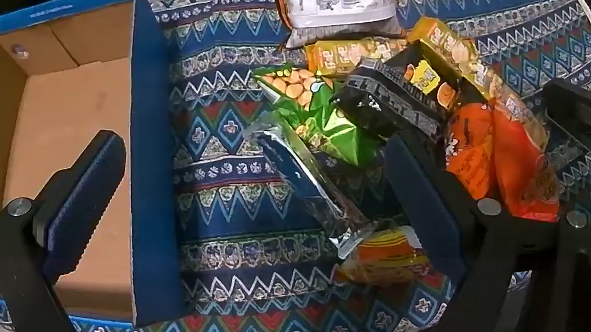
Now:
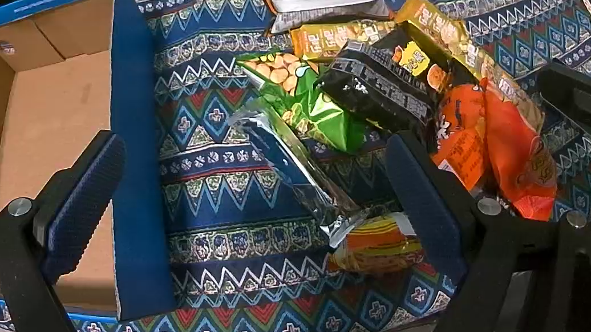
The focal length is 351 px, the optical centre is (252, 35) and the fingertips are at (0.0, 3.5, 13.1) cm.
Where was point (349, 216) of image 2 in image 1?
[358, 229]
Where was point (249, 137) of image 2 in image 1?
[262, 150]
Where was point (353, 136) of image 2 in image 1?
[365, 151]
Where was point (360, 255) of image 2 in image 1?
[370, 266]
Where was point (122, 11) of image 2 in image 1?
[141, 21]
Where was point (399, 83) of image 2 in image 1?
[410, 101]
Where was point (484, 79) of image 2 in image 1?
[492, 98]
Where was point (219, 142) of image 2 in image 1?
[233, 153]
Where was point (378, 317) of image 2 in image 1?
[383, 327]
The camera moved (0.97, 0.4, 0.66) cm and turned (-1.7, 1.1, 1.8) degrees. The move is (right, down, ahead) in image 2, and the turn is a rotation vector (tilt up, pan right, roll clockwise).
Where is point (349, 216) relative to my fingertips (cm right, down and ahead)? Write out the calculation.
Match in image 1: (358, 229)
Lens distortion: too large to triangulate
Depth by eye: about 25.4 cm
Right of the camera: about 7.9 cm
Down from the camera: about 14.9 cm
From the fingertips = (right, down, depth) - fingertips = (7.9, 14.9, 25.4) - (0.0, 3.5, 13.1) = (7.9, 11.4, 12.3) cm
Between the fingers? no
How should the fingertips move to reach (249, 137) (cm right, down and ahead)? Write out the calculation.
Match in image 1: (262, 150)
Lens distortion: too large to triangulate
Depth by eye: about 30.4 cm
Right of the camera: about -0.3 cm
Down from the camera: about 9.1 cm
From the fingertips = (right, down, depth) - fingertips = (-0.3, 9.1, 30.4) - (0.0, 3.5, 13.1) = (-0.3, 5.6, 17.3) cm
Between the fingers? no
